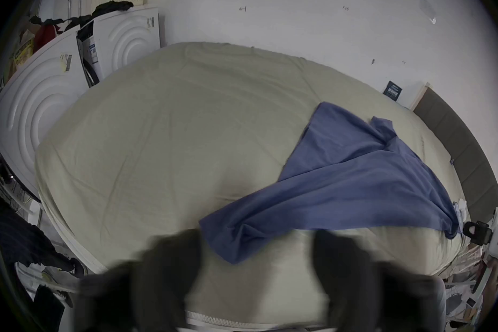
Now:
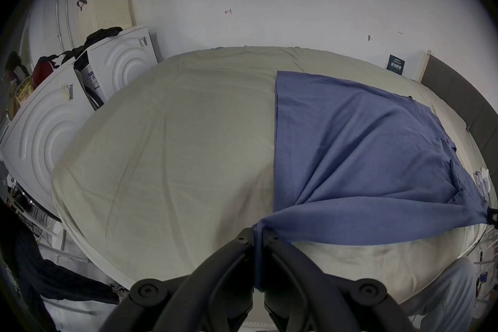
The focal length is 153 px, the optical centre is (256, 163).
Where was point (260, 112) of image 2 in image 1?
[269, 125]
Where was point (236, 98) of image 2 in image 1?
[246, 105]
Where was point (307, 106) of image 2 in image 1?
[313, 127]
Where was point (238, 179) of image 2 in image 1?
[249, 192]
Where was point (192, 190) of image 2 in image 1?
[202, 199]
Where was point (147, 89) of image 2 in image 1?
[149, 75]
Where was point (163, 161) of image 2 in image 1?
[168, 161]
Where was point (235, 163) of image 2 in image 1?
[246, 176]
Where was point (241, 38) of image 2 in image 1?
[250, 38]
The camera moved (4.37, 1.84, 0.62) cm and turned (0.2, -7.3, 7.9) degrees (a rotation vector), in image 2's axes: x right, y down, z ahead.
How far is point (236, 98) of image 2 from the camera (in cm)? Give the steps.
Same point in image 1: (246, 105)
Lens distortion: small
Without the rotation = (246, 105) rotated by (-0.2, 7.3, -7.9) degrees = (258, 106)
Disparity in x = 258 - 236 = 22 px
Pixels from centre = 258 - 256 = 2 px
Depth = (focal length * move right - pixels from centre * move ahead) / disparity = (153 * 4.37 - 2 * 0.62) / 22 = (668.61 - 1.24) / 22 = 667.37 / 22 = 30.3 cm
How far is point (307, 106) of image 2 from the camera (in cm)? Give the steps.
Same point in image 1: (313, 127)
Lens distortion: small
Without the rotation = (313, 127) rotated by (-0.2, 7.3, -7.9) degrees = (330, 116)
Disparity in x = 330 - 307 = 23 px
Pixels from centre = 330 - 256 = 74 px
Depth = (focal length * move right - pixels from centre * move ahead) / disparity = (153 * 4.37 - 74 * 0.62) / 23 = (668.61 - 45.88) / 23 = 622.73 / 23 = 27.1 cm
